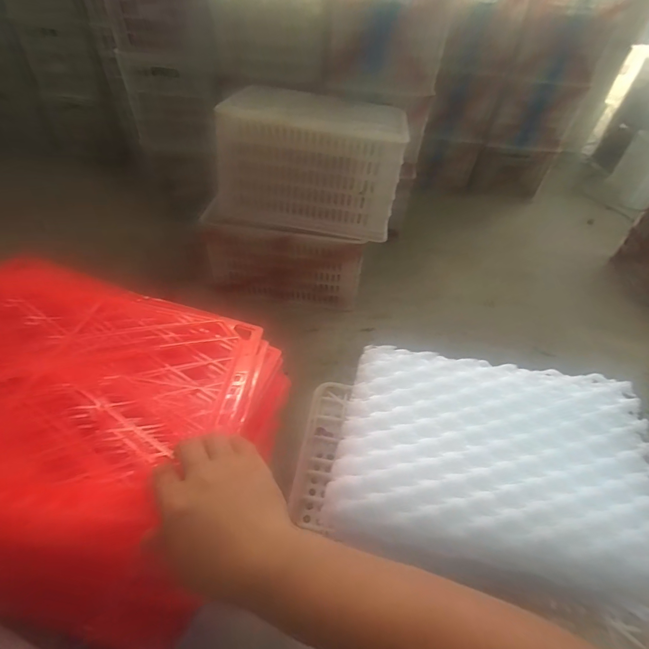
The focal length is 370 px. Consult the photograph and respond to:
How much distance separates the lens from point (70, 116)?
213.0 centimetres

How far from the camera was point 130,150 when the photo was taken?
2309mm

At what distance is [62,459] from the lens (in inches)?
13.01

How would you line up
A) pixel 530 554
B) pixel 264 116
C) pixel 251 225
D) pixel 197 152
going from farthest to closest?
pixel 197 152
pixel 251 225
pixel 264 116
pixel 530 554

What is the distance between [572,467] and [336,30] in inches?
59.11

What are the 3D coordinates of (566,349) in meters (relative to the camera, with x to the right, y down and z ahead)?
(0.797, 0.082, 1.216)

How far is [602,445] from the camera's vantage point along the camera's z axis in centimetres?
45.6

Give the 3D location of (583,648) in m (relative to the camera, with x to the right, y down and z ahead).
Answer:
(0.129, 0.162, 0.184)

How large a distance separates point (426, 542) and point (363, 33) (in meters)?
1.533

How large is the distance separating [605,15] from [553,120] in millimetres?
443

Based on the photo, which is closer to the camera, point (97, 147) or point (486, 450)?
point (486, 450)

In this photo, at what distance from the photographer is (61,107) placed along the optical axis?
2.094m

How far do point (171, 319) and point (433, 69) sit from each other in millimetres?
1309

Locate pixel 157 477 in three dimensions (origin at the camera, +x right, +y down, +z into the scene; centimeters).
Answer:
(-12.9, 11.8, 28.5)

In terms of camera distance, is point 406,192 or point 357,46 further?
point 406,192

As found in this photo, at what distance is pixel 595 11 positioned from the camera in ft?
5.434

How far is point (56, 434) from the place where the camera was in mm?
345

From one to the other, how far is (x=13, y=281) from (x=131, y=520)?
0.378m

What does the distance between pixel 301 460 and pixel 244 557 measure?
402mm

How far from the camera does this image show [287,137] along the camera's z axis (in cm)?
100.4

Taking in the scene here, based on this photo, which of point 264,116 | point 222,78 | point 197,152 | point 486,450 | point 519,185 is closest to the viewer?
point 486,450

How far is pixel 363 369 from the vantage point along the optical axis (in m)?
0.554

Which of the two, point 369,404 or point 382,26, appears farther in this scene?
point 382,26
